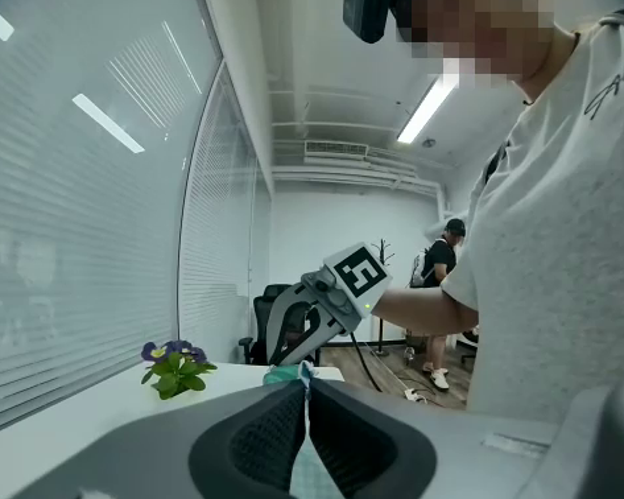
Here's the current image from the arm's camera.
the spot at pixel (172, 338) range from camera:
0.610 m
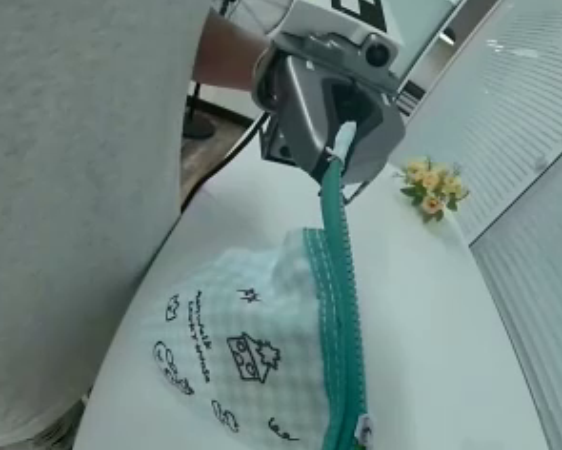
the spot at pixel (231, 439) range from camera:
0.188 m
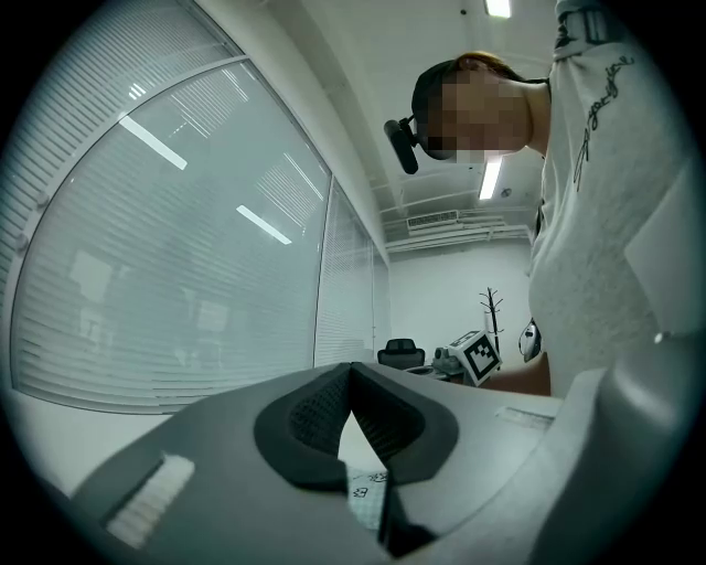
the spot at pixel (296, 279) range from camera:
0.786 m
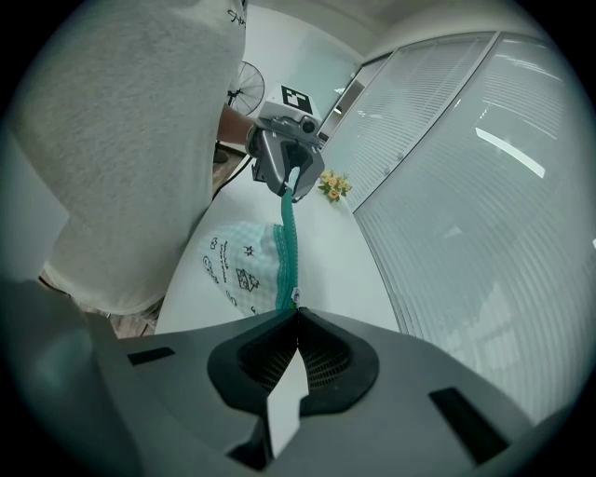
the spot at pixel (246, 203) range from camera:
0.370 m
